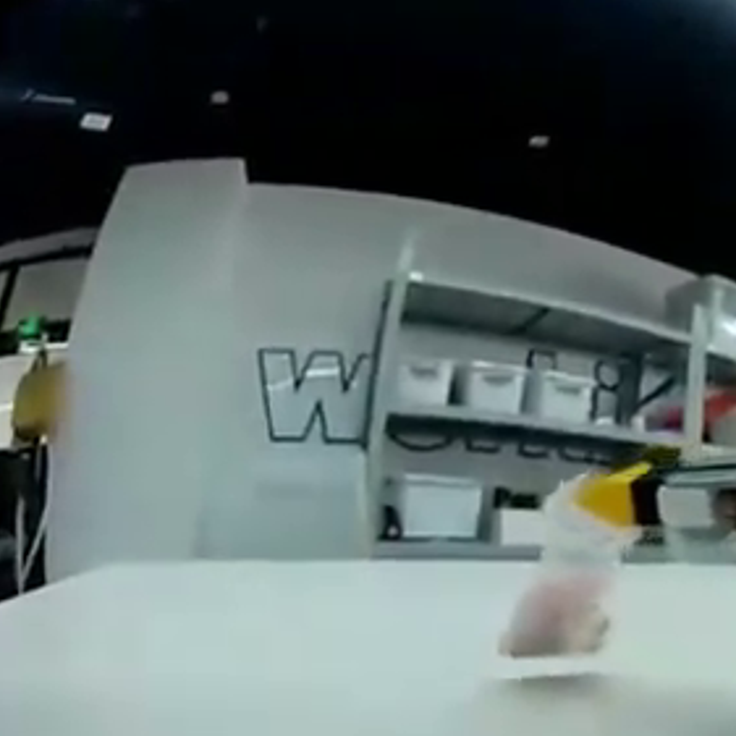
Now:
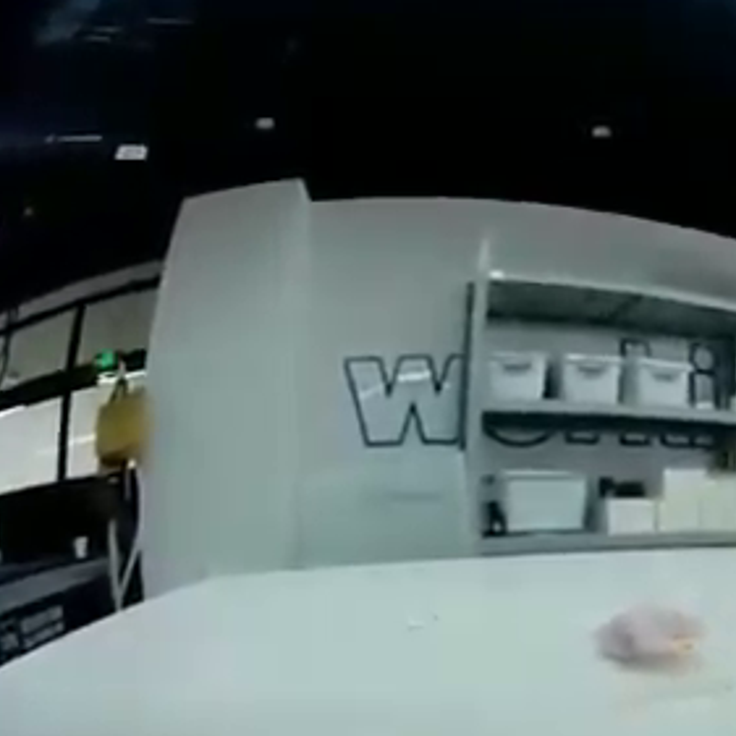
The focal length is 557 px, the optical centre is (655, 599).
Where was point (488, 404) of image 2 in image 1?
[393, 406]
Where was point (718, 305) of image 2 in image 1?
[630, 323]
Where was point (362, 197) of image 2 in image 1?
[296, 184]
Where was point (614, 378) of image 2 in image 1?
[518, 388]
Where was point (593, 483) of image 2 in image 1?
[489, 492]
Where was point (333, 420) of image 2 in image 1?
[242, 411]
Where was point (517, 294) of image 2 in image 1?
[433, 298]
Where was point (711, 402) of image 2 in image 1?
[611, 418]
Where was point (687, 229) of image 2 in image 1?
[607, 245]
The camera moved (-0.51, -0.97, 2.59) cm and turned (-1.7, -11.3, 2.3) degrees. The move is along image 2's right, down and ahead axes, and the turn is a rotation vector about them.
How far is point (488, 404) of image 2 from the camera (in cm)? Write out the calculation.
Match in image 1: (393, 406)
Lens distortion: too large to triangulate
Depth ~ 209.1 cm
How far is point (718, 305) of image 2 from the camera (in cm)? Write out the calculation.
Match in image 1: (630, 323)
Lens distortion: too large to triangulate
Depth ~ 246.2 cm
